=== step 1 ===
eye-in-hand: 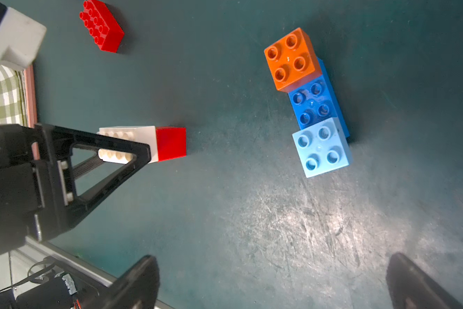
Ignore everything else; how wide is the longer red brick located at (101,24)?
Somewhere near 1.5in.
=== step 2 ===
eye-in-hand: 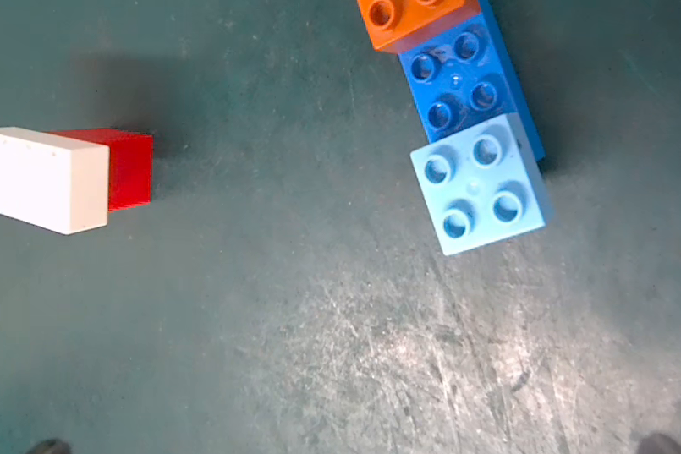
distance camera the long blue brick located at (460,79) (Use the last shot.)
About 7.5in.
